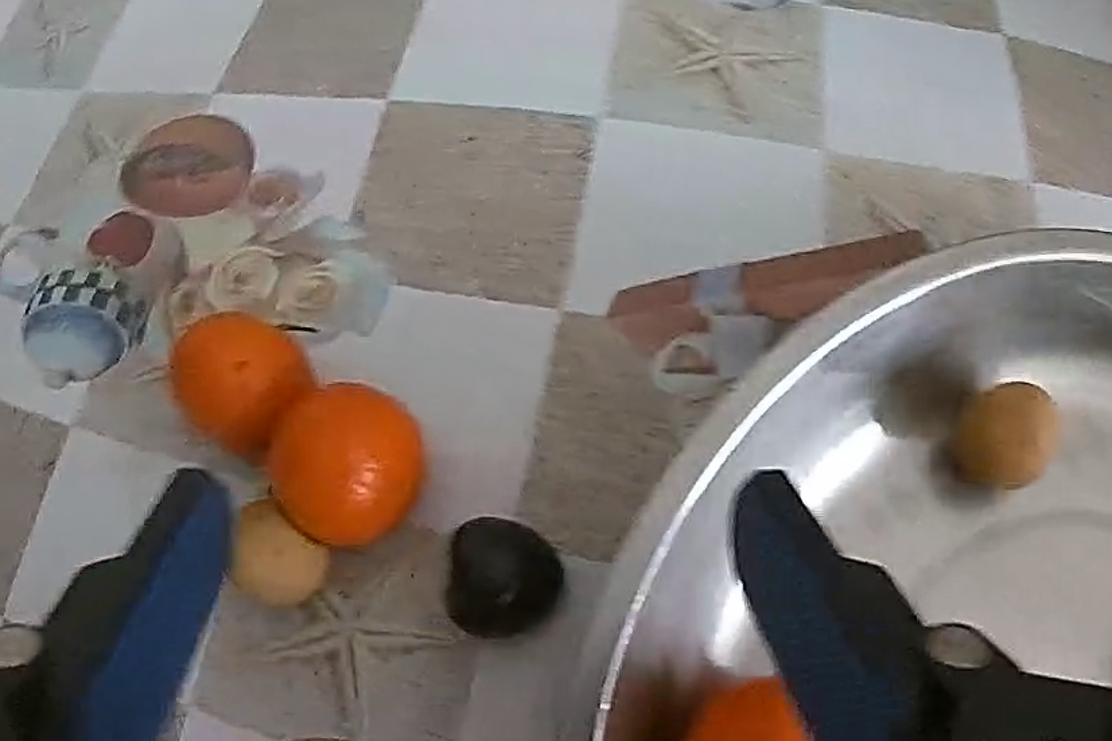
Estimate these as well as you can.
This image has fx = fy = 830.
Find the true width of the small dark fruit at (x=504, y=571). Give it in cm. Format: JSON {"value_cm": 2.4}
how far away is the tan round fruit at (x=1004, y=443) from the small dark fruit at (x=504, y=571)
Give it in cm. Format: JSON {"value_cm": 11.4}
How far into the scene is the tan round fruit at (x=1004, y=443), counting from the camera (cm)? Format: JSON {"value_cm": 15.2}
